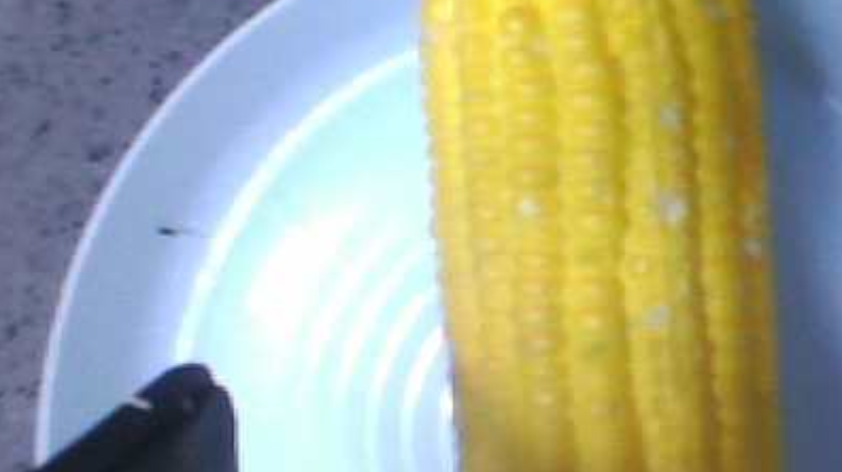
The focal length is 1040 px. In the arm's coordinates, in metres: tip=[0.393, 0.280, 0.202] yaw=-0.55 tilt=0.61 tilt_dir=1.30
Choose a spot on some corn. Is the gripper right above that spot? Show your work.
Corn: at (600, 258)
Where the gripper would land: (611, 424)
Error right in the image ≈ -0.001 m
Error up in the image ≈ 0.022 m
Image right, in the arm's axes = (cos(yaw), sin(yaw)) = (cos(-0.55), sin(-0.55)) = (0.853, -0.523)
Image up, in the arm's axes = (-sin(yaw), cos(yaw)) = (0.523, 0.853)
Move = error right × image right + error up × image up = -0.001 × (0.853, -0.523) + 0.022 × (0.523, 0.853) = (0.011, 0.019) m
Goal = tip + move = (0.393, 0.280) + (0.011, 0.019) = (0.404, 0.299) m
Distance to move = √(0.011² + 0.019²) = 0.022 m
Lined up (within 0.02 m)? 0.022 ≥ 0.02, so no
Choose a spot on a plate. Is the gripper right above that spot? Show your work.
Plate: at (260, 258)
Where the gripper would land: (611, 424)
Error right in the image ≈ -0.075 m
Error up in the image ≈ 0.030 m
Image right, in the arm's axes = (cos(yaw), sin(yaw)) = (cos(-0.55), sin(-0.55)) = (0.853, -0.523)
Image up, in the arm's axes = (-sin(yaw), cos(yaw)) = (0.523, 0.853)
Move = error right × image right + error up × image up = -0.075 × (0.853, -0.523) + 0.030 × (0.523, 0.853) = (-0.048, 0.065) m
Goal = tip + move = (0.393, 0.280) + (-0.048, 0.065) = (0.345, 0.345) m
Distance to move = √((-0.048)² + 0.065²) = 0.081 m
Lined up (within 0.02 m)? 0.081 ≥ 0.02, so no
